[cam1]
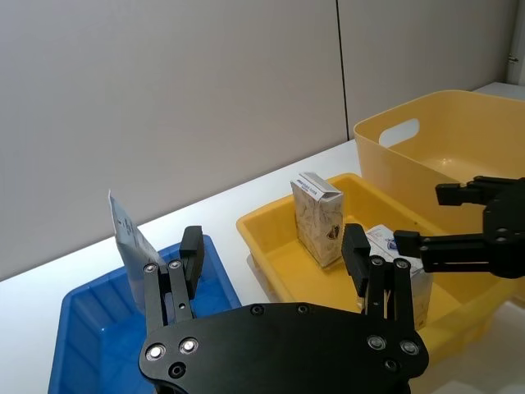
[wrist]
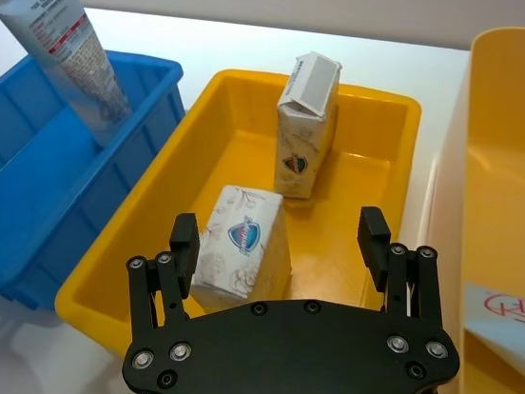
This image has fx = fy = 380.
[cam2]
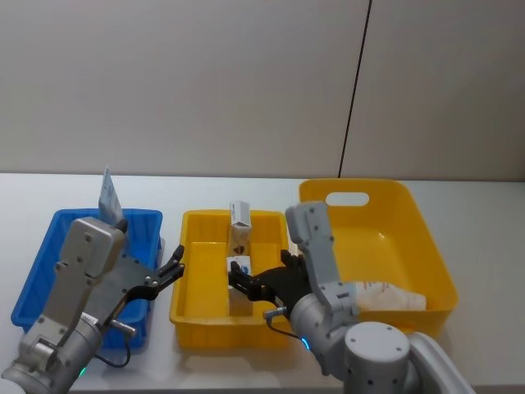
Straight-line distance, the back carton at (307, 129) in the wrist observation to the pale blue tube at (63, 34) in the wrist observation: 18 centimeters.
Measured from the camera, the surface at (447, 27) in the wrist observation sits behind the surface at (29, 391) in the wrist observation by 17 centimeters.
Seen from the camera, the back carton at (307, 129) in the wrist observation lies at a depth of 25 centimeters.
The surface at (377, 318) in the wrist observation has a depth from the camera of 11 centimeters.
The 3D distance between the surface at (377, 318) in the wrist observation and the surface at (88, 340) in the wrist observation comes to 24 centimeters.
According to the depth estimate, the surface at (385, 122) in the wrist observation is 31 centimeters from the camera.
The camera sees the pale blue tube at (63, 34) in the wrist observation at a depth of 26 centimeters.
